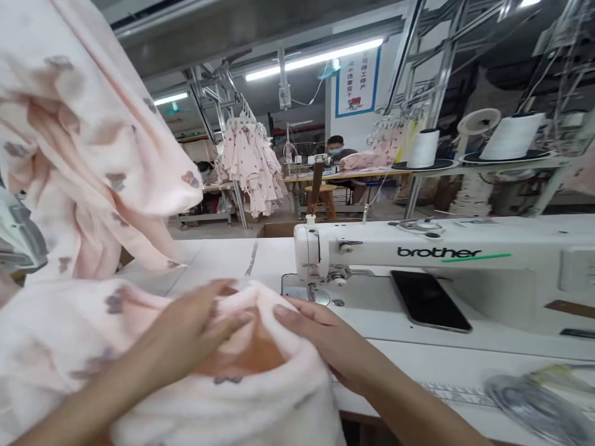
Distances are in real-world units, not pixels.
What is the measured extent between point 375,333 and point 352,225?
0.851 feet

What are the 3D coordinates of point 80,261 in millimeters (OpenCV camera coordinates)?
(-422, 105, 273)

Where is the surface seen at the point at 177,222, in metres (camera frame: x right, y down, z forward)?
(-1.604, -0.012, 2.288)

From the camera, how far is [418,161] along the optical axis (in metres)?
0.591

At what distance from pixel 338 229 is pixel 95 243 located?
46.5 cm

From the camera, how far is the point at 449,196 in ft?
9.733

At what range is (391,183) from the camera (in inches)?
101.44

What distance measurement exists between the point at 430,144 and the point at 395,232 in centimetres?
35.9

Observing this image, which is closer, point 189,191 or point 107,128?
point 107,128

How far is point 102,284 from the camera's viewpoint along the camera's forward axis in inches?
5.98

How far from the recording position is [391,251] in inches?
13.74

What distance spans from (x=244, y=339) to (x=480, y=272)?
0.411 meters

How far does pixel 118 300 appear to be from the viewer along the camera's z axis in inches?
5.93

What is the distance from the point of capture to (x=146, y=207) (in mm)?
263

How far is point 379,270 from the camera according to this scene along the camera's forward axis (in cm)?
57.6

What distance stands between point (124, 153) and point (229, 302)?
299 mm

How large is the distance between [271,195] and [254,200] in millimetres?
190

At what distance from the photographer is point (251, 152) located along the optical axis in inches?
67.08

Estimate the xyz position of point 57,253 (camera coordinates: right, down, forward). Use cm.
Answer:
(-45.4, 8.0, 25.0)
